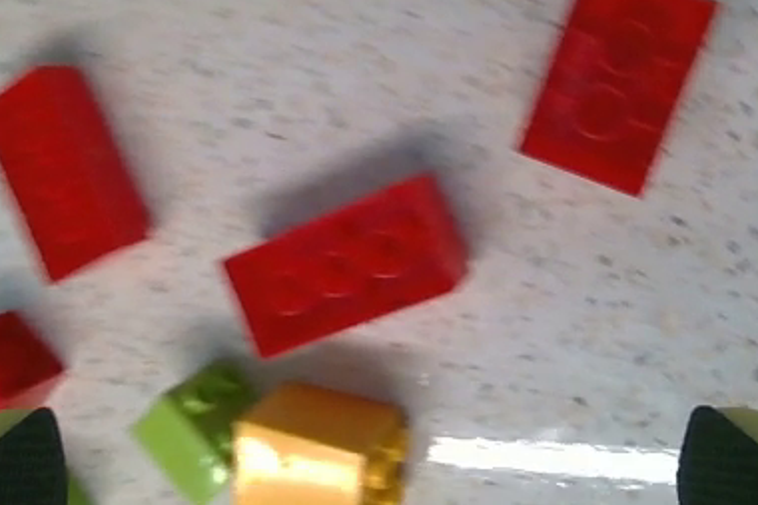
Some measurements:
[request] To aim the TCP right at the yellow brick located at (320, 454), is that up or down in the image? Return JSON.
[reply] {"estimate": "down"}
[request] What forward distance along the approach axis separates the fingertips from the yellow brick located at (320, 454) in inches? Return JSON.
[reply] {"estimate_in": 3}
